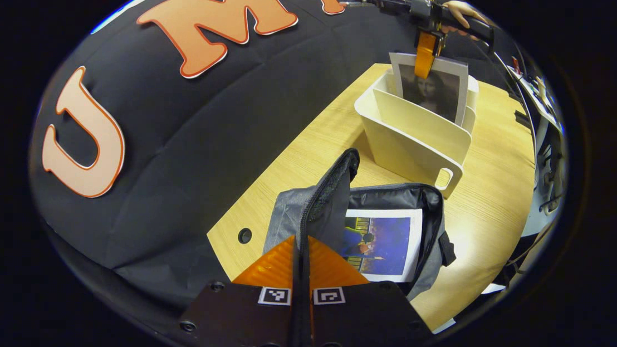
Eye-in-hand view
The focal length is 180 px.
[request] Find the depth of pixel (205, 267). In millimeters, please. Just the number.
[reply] 562
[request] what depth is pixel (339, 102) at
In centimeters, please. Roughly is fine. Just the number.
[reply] 64
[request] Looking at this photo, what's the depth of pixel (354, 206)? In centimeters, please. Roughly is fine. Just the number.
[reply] 36
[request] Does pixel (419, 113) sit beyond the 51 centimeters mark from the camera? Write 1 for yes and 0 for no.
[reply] 0
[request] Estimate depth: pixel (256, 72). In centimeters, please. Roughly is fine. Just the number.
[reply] 37
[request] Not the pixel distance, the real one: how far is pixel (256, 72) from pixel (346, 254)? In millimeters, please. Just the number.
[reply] 511
